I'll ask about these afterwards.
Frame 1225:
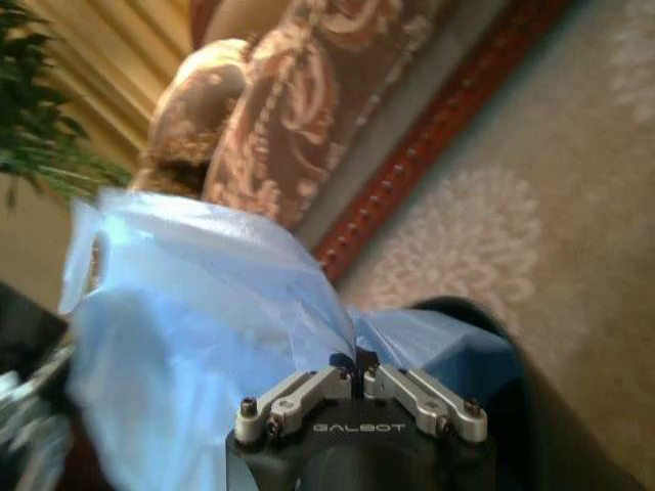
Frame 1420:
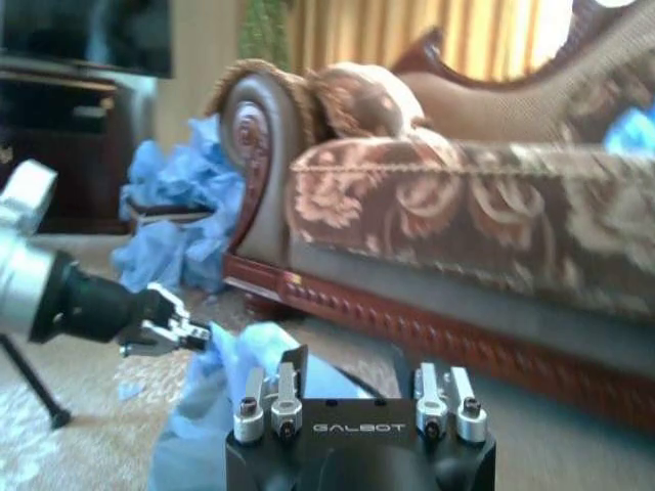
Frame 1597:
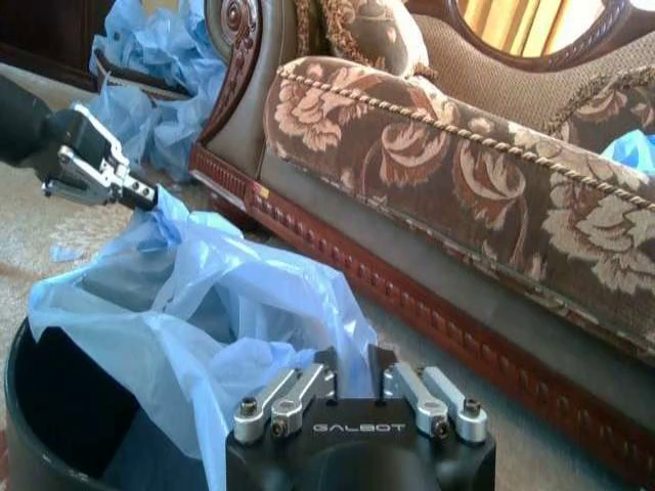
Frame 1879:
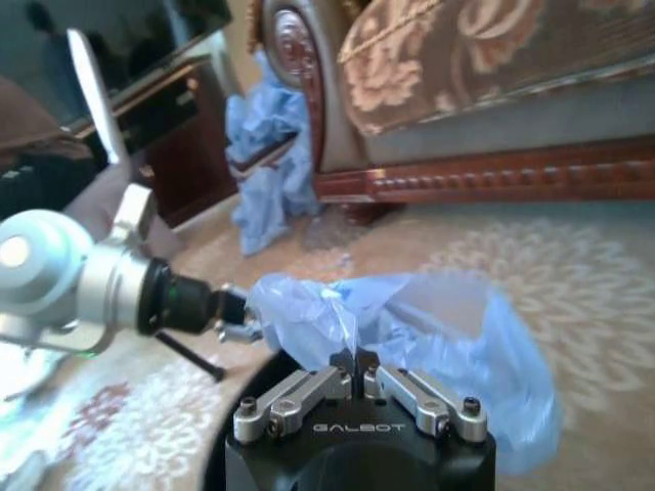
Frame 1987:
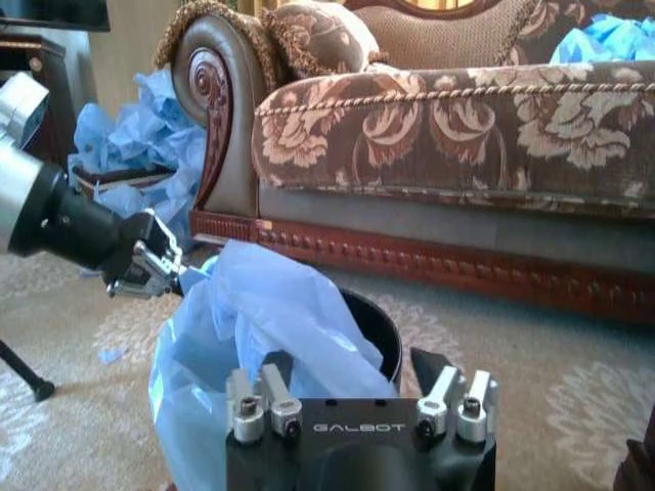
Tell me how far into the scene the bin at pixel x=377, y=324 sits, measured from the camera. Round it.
~40 centimeters
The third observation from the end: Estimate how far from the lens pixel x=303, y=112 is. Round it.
~77 centimeters
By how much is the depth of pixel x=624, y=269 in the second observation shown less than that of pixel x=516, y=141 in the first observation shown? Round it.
12 centimeters
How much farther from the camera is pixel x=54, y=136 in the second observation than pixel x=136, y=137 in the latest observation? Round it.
42 centimeters
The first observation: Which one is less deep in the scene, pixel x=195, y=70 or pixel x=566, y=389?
Pixel x=566, y=389
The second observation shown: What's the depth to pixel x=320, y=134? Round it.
~100 centimeters
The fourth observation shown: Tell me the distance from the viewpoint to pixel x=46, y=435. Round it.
~100 centimeters
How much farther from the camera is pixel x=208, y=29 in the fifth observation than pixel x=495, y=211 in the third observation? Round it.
31 centimeters
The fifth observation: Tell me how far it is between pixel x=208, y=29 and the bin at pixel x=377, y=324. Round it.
~86 centimeters
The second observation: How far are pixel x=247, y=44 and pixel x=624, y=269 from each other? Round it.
~248 centimeters
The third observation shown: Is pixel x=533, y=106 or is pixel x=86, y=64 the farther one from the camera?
Pixel x=86, y=64
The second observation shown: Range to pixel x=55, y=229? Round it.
~177 centimeters
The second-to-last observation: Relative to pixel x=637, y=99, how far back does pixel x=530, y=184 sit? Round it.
~15 centimeters
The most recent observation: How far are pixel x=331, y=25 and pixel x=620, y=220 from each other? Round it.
~82 centimeters
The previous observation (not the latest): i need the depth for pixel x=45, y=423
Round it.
~106 centimeters
